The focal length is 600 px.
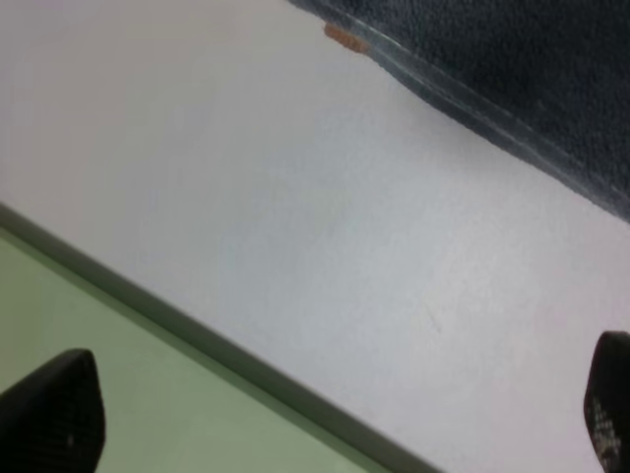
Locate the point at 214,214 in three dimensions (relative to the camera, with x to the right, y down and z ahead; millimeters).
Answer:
(-43, -10, 240)

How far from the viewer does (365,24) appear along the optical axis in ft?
0.537

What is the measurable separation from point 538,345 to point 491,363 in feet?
0.055

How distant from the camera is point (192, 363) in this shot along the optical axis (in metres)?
0.248

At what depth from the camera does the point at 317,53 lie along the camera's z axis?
0.681 ft

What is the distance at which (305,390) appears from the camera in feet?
0.767

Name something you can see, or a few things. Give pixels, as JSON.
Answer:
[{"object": "small orange tag", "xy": [344, 38]}]

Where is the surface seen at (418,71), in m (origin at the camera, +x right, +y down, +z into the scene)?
(0.027, -0.046, 0.165)

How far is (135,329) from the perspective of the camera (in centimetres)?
25.9

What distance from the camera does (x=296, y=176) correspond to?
220 millimetres

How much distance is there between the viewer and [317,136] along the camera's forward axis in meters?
0.213

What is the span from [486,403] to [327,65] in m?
0.127

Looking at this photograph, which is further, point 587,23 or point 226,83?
point 226,83

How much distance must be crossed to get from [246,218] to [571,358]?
12.5 cm

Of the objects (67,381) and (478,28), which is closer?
(67,381)

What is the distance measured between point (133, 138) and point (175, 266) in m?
0.056

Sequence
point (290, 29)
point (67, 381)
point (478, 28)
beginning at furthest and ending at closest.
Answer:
point (290, 29) > point (478, 28) > point (67, 381)

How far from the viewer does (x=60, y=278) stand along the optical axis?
10.73 inches
